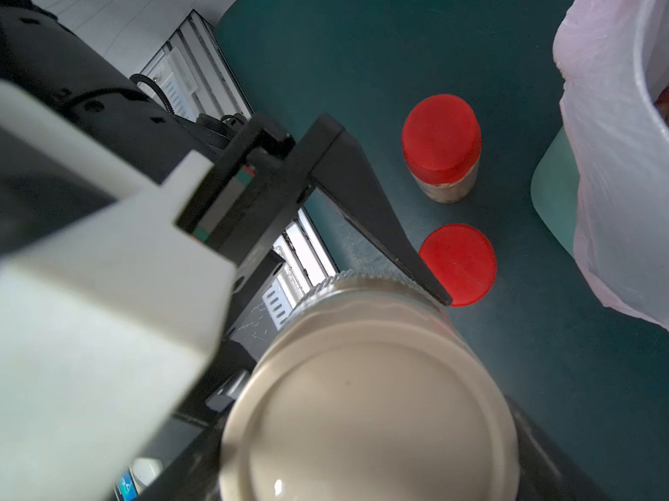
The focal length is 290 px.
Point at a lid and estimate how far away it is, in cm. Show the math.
Location: (440, 131)
Opposite edges: (402, 143), (480, 134)
Apparent size = sqrt((480 - 402)^2 + (143 - 134)^2) = 79 px
Actual size: about 6.7 cm
Distance from the camera = focal length * actual size / apparent size = 290 * 6.7 / 79 = 24.6 cm
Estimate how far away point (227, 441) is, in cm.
7.2
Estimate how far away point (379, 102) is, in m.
0.417
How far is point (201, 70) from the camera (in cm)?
49.2
